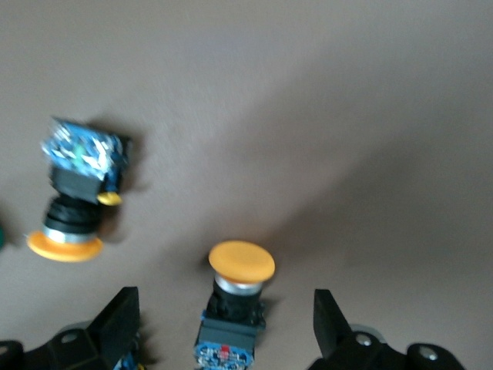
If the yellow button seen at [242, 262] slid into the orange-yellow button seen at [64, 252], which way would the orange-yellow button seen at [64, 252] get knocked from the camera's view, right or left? Left.
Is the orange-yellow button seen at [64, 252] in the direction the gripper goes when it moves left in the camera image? Yes.
